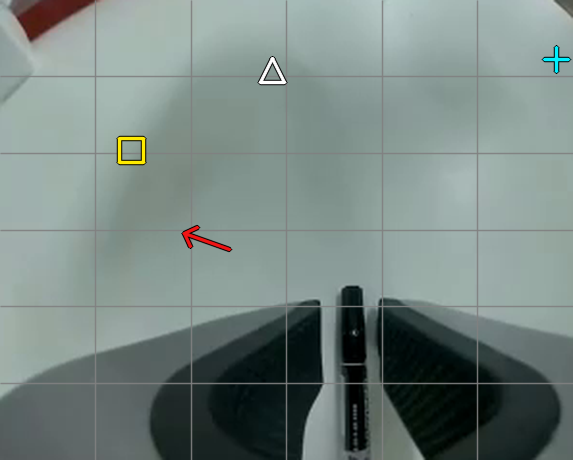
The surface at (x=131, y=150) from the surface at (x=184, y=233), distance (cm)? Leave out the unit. 7
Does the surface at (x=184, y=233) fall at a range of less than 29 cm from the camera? yes
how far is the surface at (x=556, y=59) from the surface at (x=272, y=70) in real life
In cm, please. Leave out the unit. 19
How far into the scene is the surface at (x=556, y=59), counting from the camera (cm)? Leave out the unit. 12
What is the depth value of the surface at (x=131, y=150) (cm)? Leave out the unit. 16
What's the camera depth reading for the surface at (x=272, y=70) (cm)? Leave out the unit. 16
